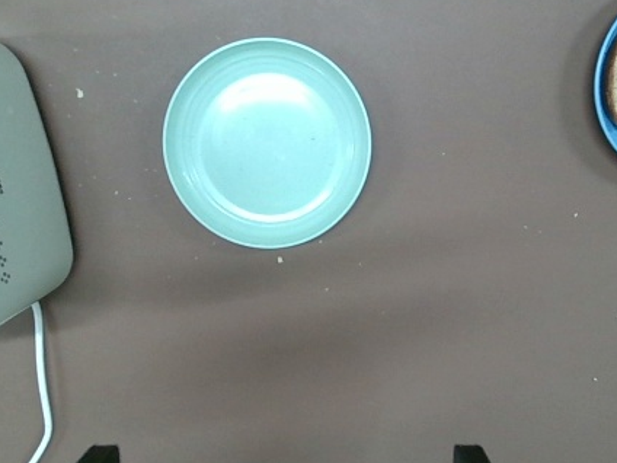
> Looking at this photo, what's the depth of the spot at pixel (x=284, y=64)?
53.9 cm
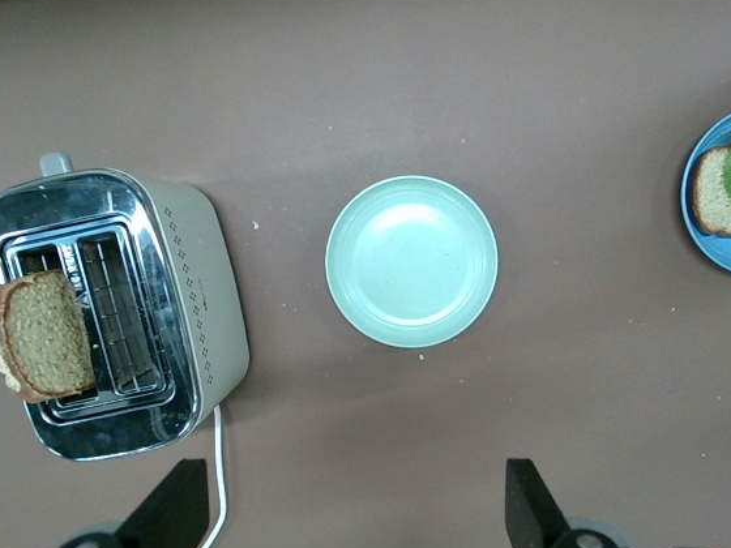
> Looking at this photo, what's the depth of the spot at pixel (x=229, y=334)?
54.9 cm
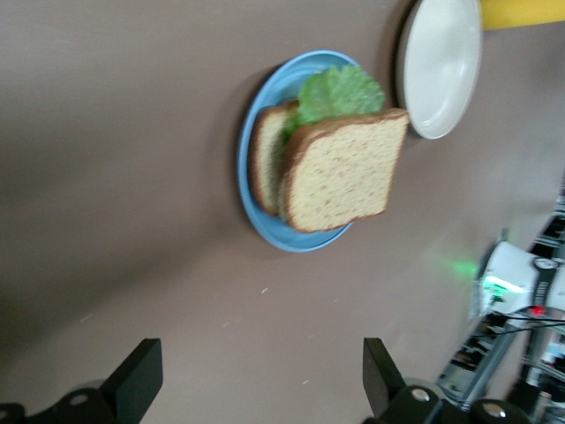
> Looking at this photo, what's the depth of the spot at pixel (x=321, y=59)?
33.1 cm
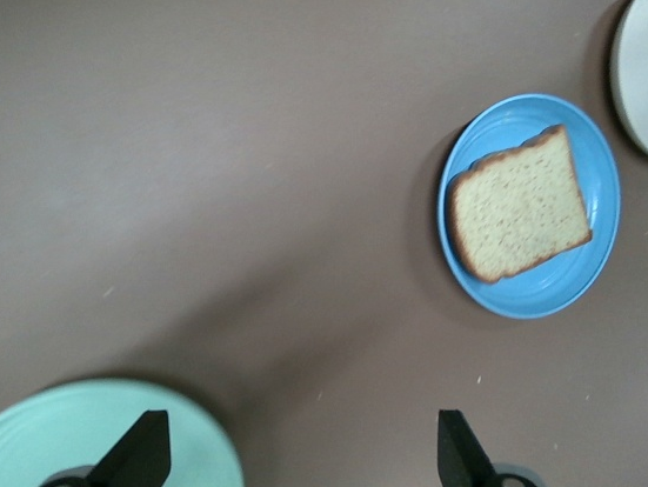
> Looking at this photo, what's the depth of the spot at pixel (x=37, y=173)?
30.8 cm
